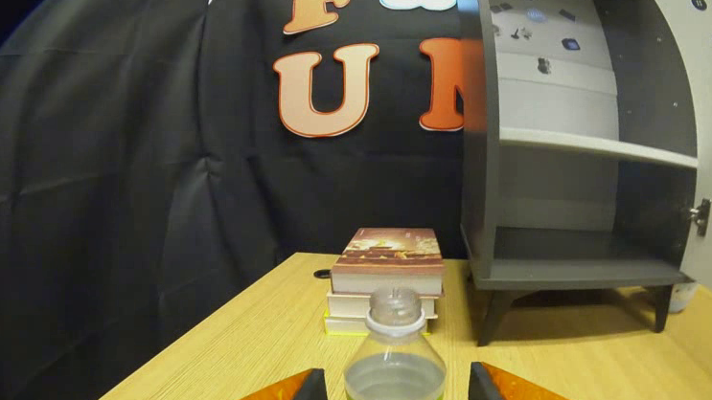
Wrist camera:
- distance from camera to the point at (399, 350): 14.7 cm
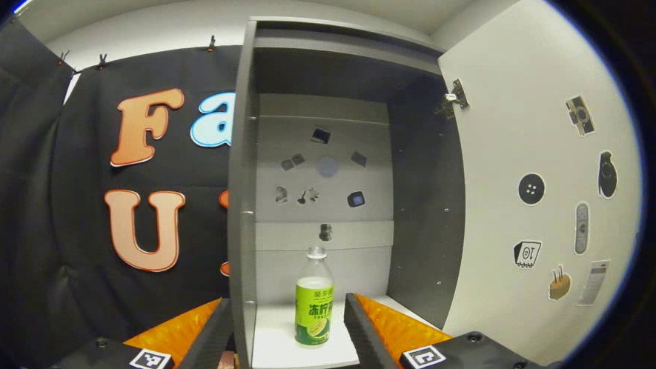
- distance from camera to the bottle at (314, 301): 33.2 cm
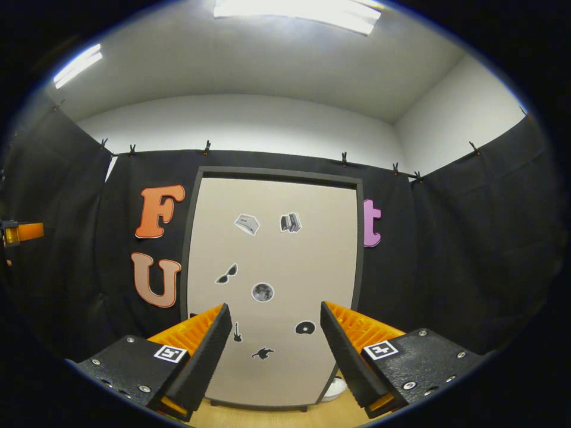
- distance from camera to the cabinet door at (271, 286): 36.1 cm
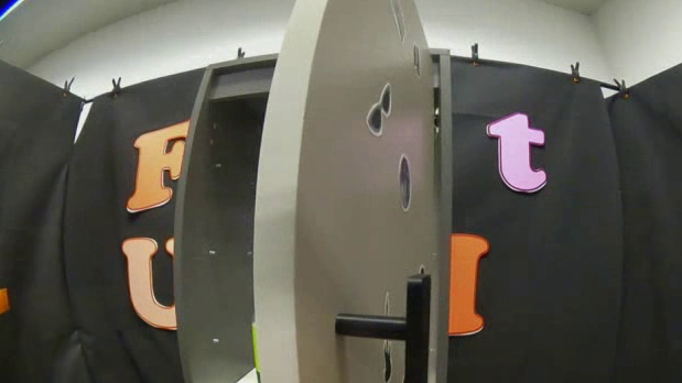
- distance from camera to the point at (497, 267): 83.2 cm
